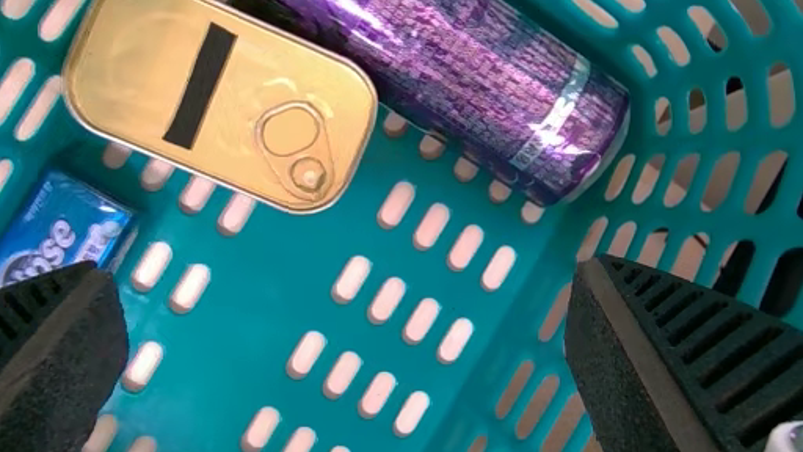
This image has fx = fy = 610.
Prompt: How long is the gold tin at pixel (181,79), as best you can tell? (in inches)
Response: 4.0

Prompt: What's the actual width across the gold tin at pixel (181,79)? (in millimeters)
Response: 56

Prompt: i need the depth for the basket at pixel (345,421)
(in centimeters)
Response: 26.4

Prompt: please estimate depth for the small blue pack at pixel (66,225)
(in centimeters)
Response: 22.5

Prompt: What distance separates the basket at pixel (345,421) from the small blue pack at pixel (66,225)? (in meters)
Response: 0.137

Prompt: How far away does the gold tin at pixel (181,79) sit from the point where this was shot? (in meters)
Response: 0.205

